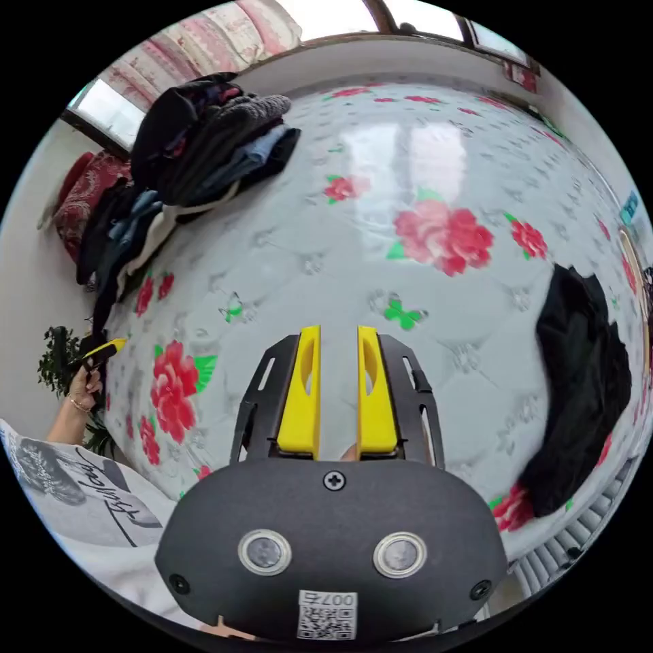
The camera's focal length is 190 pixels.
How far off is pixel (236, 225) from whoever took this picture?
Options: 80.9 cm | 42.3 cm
42.3 cm
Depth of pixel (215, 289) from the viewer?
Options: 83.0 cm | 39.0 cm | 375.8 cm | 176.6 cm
39.0 cm
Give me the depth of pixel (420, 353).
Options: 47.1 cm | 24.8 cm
24.8 cm
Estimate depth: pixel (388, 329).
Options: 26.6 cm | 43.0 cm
26.6 cm
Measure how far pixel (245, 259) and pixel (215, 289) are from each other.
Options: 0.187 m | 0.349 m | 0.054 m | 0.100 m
0.100 m
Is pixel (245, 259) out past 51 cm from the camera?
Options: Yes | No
No
